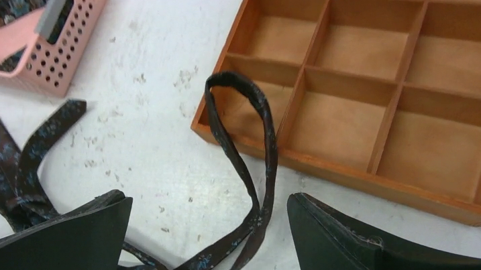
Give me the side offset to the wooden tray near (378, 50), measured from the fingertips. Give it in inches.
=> Should be 6.8 inches to the right.
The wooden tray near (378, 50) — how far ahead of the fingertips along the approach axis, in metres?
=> It's 0.197 metres.
